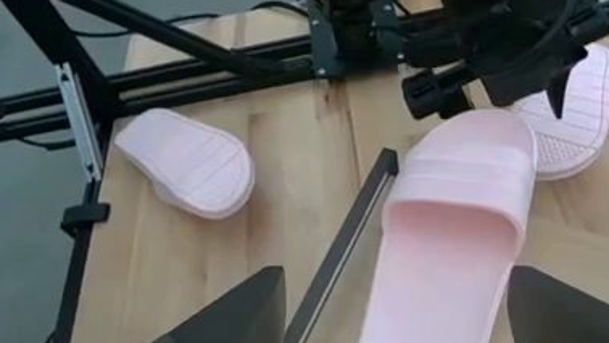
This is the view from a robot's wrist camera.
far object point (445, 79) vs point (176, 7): point (176, 7)
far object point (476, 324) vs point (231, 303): point (476, 324)
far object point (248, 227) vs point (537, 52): point (248, 227)
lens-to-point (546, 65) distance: 39.2 centimetres
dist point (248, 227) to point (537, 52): 36.8 centimetres
